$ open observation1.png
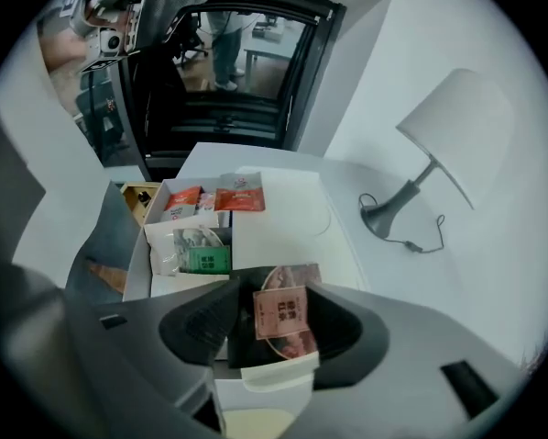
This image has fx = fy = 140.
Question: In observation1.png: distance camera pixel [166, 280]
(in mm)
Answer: The depth is 132 mm.

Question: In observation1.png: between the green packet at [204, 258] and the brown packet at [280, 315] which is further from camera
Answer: Probably the green packet.

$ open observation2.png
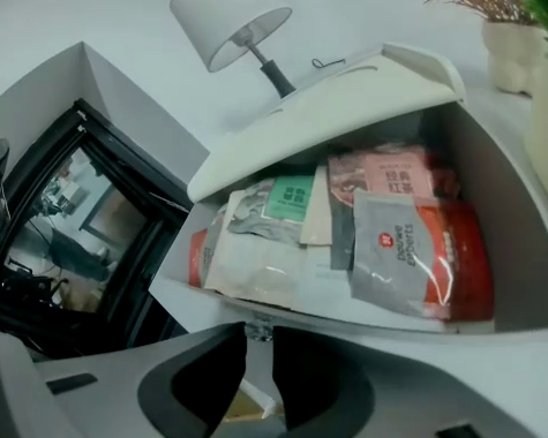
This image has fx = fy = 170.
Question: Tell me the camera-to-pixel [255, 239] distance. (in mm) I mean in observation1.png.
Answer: The camera is 144 mm from pixel [255, 239].

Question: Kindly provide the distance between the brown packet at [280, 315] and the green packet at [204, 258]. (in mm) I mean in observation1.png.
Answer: They're about 103 mm apart.

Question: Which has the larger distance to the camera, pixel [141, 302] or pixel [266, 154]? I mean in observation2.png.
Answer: The farther one is pixel [141, 302].

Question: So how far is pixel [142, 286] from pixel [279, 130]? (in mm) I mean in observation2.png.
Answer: Close to 1186 mm.

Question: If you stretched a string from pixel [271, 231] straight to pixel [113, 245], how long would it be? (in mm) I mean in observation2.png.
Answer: It's about 1605 mm.

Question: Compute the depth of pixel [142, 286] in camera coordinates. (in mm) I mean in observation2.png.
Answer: Around 851 mm.

